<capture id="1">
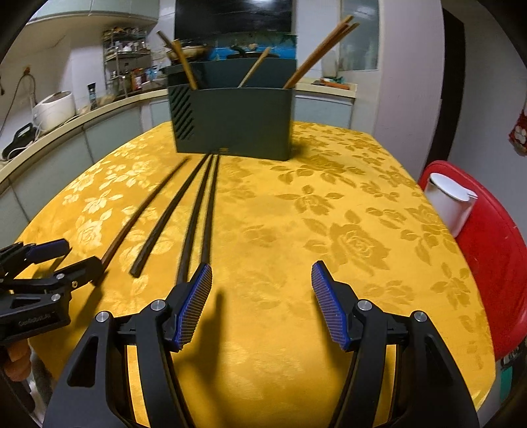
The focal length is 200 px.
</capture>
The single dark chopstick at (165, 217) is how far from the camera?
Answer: Around 19.4 centimeters
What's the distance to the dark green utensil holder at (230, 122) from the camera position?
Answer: Around 28.5 centimeters
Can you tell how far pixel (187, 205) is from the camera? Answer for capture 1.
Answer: Around 21.5 centimeters
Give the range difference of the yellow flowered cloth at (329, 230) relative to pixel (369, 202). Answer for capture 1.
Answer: Around -3.9 centimeters
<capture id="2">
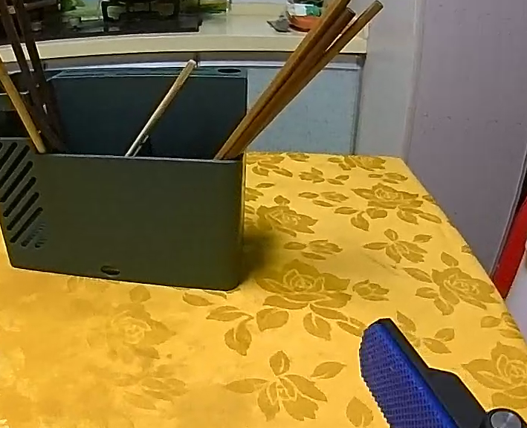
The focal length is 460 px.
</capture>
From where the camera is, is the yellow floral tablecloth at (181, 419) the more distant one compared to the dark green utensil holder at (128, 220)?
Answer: No
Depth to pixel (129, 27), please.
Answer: Around 103.5 centimeters
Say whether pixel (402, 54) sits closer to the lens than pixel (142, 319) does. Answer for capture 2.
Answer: No
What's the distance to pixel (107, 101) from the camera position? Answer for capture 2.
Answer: Around 33.3 centimeters
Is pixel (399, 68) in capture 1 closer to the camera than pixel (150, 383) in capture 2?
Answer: No
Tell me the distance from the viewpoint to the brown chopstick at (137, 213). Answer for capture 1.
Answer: Around 20.1 centimeters
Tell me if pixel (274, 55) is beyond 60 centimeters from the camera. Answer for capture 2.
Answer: Yes
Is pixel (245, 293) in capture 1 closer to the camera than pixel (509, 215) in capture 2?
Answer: Yes
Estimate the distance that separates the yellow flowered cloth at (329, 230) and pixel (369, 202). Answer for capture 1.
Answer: Around 8.5 centimeters
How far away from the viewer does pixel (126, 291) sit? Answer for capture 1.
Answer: Around 12.6 centimeters
